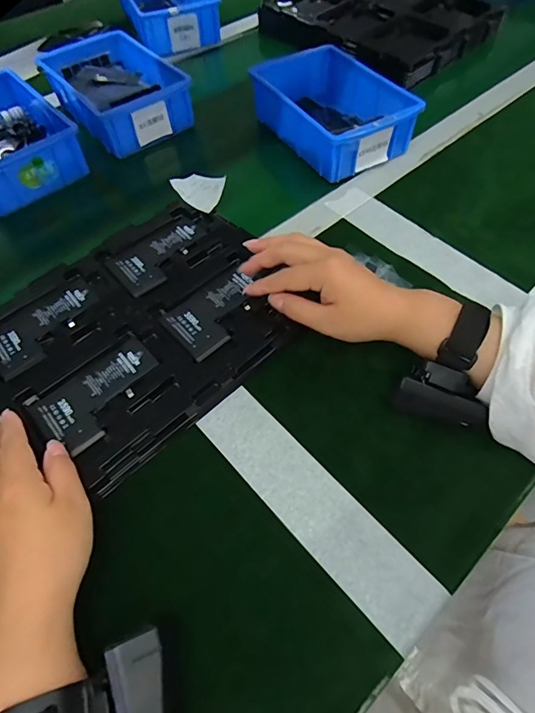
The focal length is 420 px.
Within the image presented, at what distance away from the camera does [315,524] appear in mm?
310

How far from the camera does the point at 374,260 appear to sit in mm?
431

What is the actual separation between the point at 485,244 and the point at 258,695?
44.3 cm

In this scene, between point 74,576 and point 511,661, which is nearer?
point 511,661

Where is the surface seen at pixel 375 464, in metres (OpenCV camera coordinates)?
(0.085, 0.084, 0.330)

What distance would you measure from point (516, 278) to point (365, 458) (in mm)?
258

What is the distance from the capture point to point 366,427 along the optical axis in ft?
1.119

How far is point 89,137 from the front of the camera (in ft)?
1.788

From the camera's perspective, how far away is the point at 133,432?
0.329m

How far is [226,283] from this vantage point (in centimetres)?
40.5

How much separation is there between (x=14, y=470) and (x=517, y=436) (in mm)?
357

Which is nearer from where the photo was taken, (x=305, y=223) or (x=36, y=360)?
(x=36, y=360)

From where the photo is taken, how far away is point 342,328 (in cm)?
33.2

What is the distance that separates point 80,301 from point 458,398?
34.7 cm

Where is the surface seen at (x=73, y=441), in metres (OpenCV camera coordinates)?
(-0.148, 0.065, 0.328)

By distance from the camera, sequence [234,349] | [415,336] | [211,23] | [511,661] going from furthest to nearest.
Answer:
[211,23] → [234,349] → [415,336] → [511,661]

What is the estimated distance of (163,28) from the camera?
0.658m

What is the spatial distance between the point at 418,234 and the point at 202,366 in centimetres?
27.9

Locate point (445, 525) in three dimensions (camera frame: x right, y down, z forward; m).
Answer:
(0.131, 0.123, 0.309)

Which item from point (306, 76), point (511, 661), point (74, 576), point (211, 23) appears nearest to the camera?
point (511, 661)

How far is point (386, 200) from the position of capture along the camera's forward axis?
0.480 m

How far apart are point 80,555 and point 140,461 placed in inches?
2.78

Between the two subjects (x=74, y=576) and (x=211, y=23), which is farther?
(x=211, y=23)
